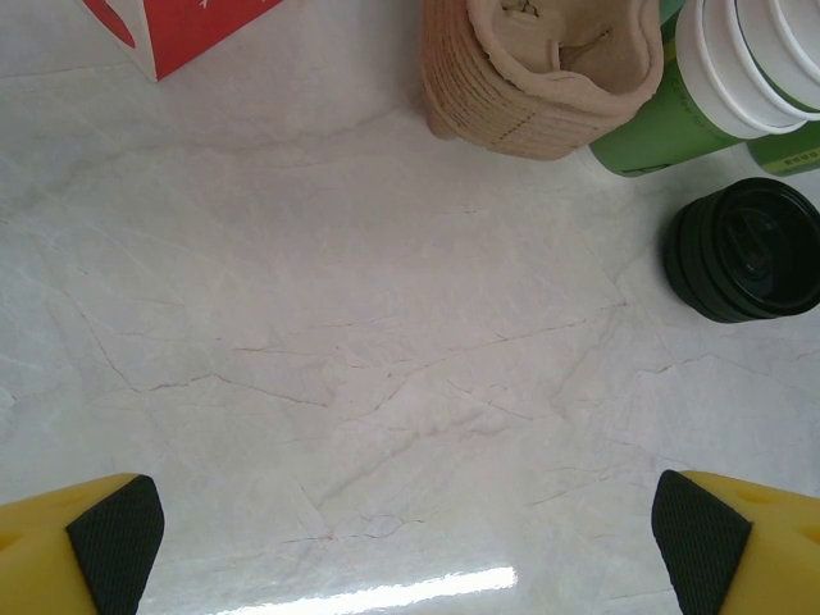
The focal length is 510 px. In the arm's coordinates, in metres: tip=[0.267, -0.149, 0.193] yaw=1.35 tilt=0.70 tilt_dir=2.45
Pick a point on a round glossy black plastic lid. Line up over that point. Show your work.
Round glossy black plastic lid: at (766, 224)
Where the gripper would land: (280, 430)
Gap right in the picture ≈ 0.307 m
Gap up in the picture ≈ 0.128 m
Picture right, in the arm's axes = (cos(yaw), sin(yaw)) = (cos(1.35), sin(1.35)) = (0.219, 0.976)
Picture up, in the arm's axes = (-sin(yaw), cos(yaw)) = (-0.976, 0.219)
Move = gap right × picture right + gap up × picture up = 0.307 × (0.219, 0.976) + 0.128 × (-0.976, 0.219) = (-0.058, 0.328) m
Goal = tip + move = (0.267, -0.149) + (-0.058, 0.328) = (0.209, 0.179) m
Length of the move = √((-0.058)² + 0.328²) = 0.333 m
Lined up already (within 0.02 m)? 0.333 ≥ 0.02, so no
